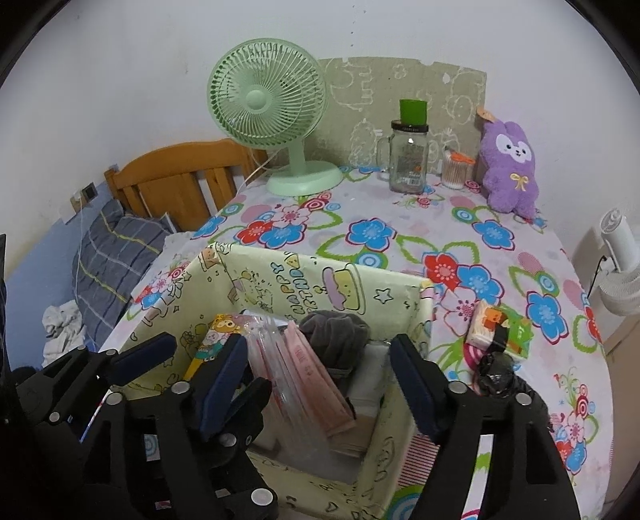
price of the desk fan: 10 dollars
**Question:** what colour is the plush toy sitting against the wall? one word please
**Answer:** purple

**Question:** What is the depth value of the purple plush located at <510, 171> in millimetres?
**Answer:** 340 millimeters

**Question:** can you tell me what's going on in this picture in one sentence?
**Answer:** two black robot grippers are in front of a flower-covered table holding an open bin of packets and cloth, with a green fan, a glass jar and a plush toy behind it.

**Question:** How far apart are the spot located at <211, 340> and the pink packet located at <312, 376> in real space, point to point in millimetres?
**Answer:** 89 millimeters

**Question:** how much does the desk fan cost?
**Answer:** the desk fan costs 10 dollars.

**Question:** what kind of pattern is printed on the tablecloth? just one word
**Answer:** floral

